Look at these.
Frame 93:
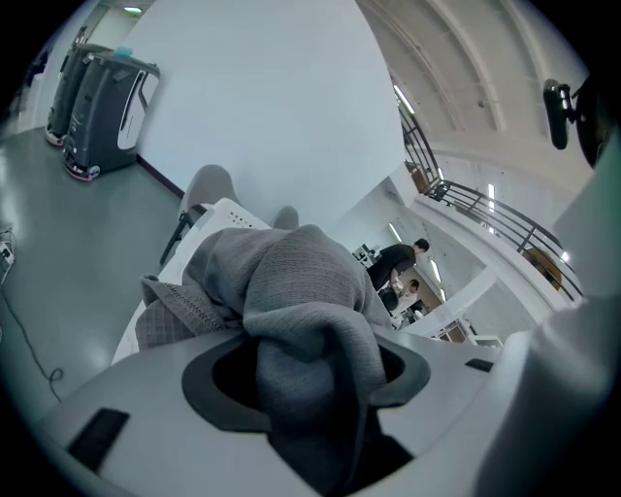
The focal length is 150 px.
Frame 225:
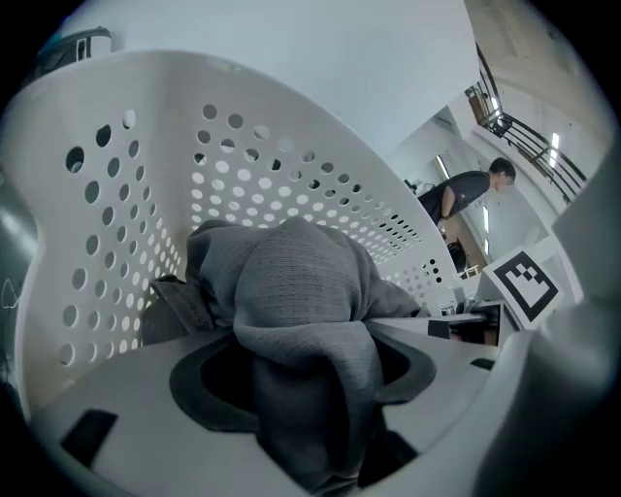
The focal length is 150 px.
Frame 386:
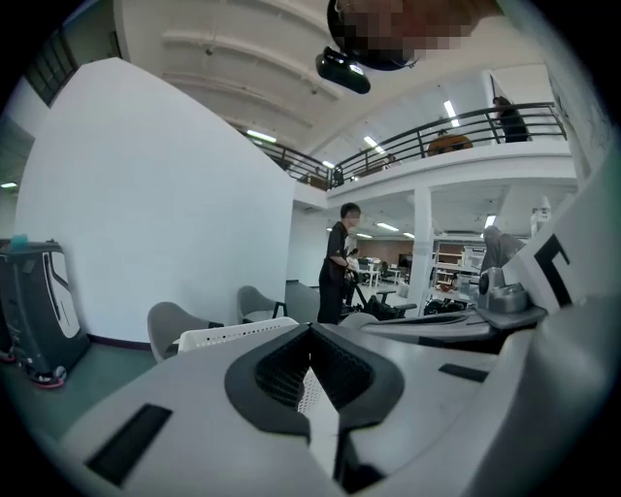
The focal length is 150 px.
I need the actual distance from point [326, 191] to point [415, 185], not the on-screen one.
around 2.23 m
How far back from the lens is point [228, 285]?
around 1.29 m
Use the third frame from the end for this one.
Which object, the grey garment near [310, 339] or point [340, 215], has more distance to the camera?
point [340, 215]
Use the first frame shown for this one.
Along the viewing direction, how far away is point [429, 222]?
around 2.53 m
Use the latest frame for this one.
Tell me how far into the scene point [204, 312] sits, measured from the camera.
around 1.16 m
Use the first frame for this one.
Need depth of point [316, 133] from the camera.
around 1.08 m
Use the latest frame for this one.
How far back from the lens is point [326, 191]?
around 3.75 m
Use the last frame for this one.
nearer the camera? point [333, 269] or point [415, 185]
point [333, 269]
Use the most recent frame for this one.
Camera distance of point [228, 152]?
around 1.20 m
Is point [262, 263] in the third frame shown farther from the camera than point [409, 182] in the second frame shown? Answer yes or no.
no
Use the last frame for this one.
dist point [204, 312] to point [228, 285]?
around 0.35 m
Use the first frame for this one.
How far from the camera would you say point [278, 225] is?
around 1.35 m
